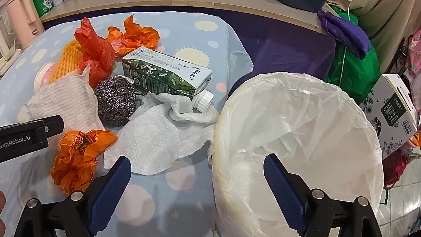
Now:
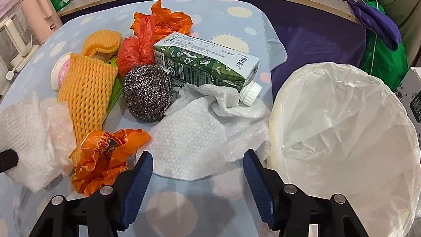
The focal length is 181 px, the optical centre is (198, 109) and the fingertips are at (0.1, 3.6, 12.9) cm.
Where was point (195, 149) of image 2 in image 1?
[154, 148]
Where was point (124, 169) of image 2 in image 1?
[94, 164]
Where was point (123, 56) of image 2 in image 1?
[96, 67]
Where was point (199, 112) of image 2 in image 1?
[156, 117]
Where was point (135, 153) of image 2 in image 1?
[104, 151]
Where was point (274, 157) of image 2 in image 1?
[218, 155]
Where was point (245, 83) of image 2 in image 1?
[196, 92]
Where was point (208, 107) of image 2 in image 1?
[165, 112]
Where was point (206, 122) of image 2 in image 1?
[162, 125]
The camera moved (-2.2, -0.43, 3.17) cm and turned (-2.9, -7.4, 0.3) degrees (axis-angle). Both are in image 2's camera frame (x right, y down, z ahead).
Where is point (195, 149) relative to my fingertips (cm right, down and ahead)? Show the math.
Same point in image 1: (154, 148)
Lens distortion: too large to triangulate
Depth ≈ 17.8 cm
Right of the camera = (x - centre x) × depth / focal length = (195 - 198) × 17.8 / 181 = -0.3 cm
Down from the camera = (y - centre y) × depth / focal length = (149 - 109) × 17.8 / 181 = 3.9 cm
Offset = (right, down, depth) - fingertips = (-0.3, 3.9, 17.8) - (0.1, 3.6, 12.9) = (-0.4, 0.3, 4.9) cm
Between the fingers? no
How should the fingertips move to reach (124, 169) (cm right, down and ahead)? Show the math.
Same point in image 1: (94, 164)
Lens distortion: too large to triangulate
Depth ≈ 15.2 cm
Right of the camera ≈ -7.0 cm
Down from the camera ≈ 5.6 cm
Offset = (right, down, depth) - fingertips = (-7.0, 5.6, 15.2) - (0.1, 3.6, 12.9) = (-7.1, 2.0, 2.3) cm
Between the fingers? no
